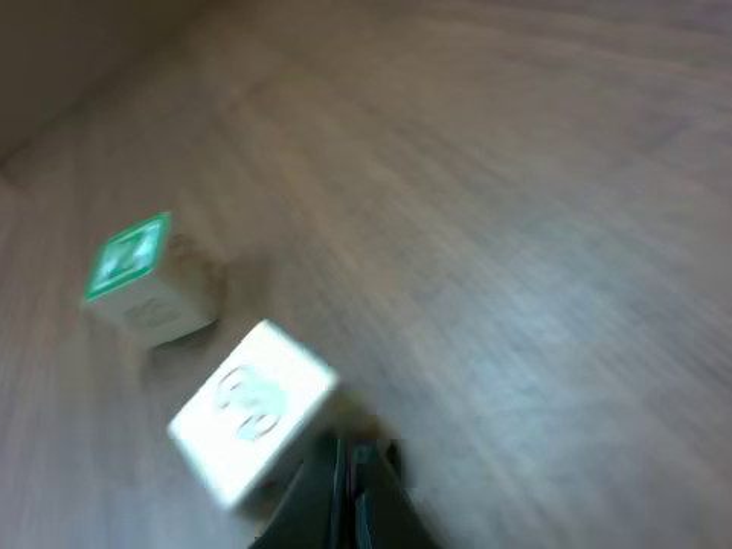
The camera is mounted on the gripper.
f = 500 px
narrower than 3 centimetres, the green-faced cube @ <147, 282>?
No

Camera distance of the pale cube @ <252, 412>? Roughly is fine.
Estimated at 8 centimetres.

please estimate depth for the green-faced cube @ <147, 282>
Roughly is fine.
Depth: 15 centimetres.

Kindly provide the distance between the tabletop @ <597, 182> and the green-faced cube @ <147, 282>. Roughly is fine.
That's roughly 13 centimetres.

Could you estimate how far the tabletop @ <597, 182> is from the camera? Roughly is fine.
13 centimetres.

